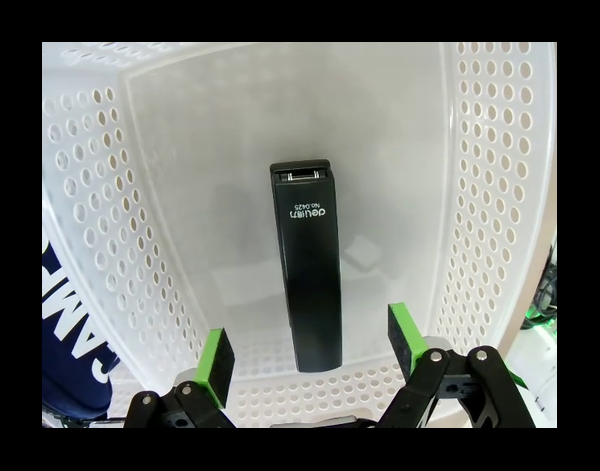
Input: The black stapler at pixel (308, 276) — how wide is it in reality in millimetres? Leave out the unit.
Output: 28
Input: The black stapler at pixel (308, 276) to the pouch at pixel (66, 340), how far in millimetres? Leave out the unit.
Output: 170
